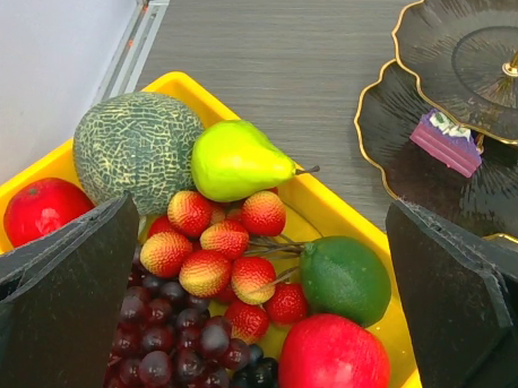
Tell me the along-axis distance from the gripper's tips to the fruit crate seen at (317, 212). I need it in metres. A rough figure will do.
About 0.13 metres, forward only.
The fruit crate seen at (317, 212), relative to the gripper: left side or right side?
Right.
